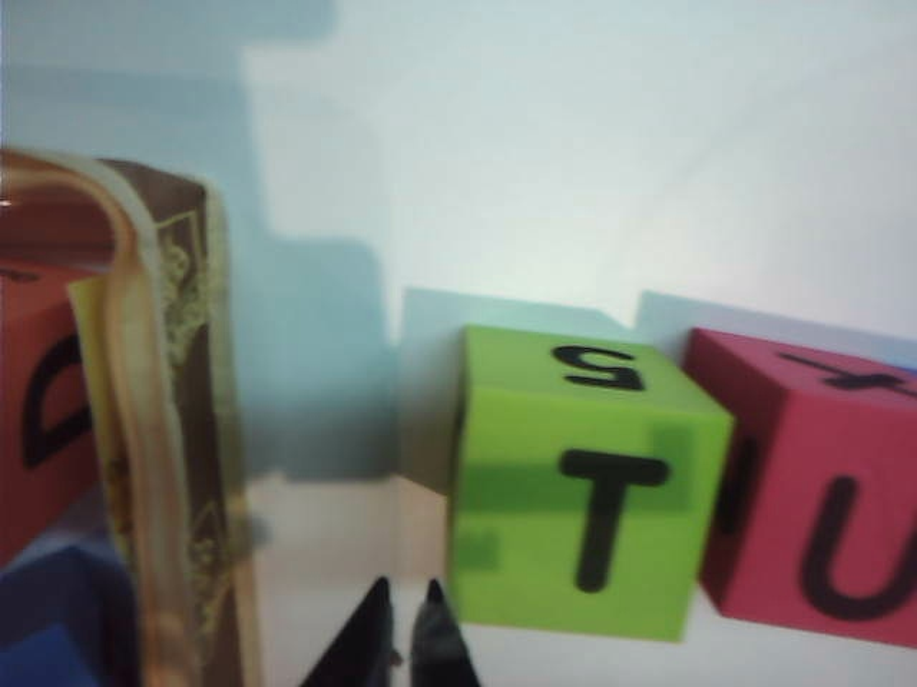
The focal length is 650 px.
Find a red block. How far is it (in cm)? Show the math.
Pixel: (49, 468)
Edges: (48, 266), (48, 524)
Size in the image = 524 - 266 = 258 px
Actual size ≈ 5.9 cm
Depth = focal length · actual size / size in the image = 650 · 5.9 / 258 = 14.9 cm
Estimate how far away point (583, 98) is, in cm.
15.5
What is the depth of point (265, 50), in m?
0.151
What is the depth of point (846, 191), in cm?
16.2
